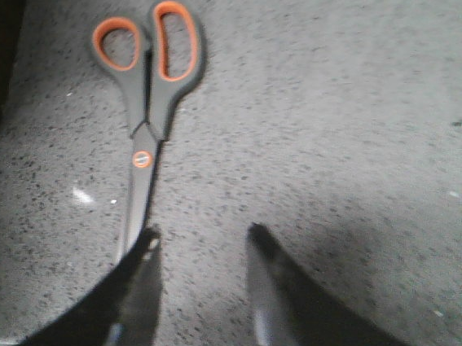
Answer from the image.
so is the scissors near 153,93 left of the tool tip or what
yes
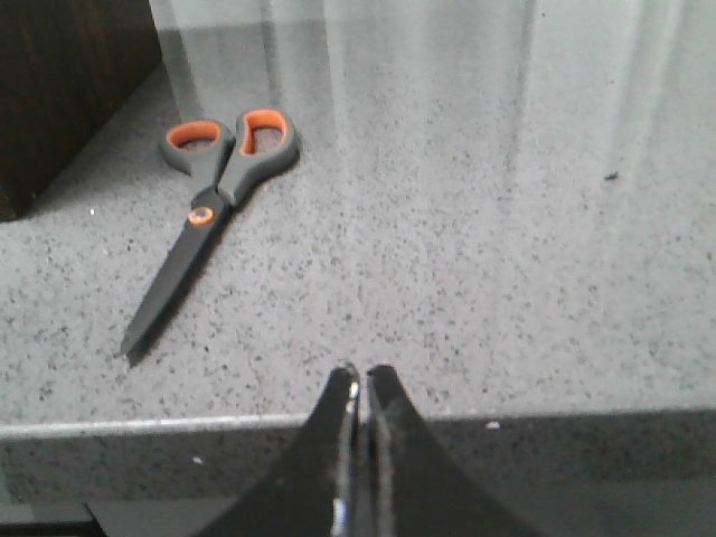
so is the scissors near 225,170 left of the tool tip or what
yes
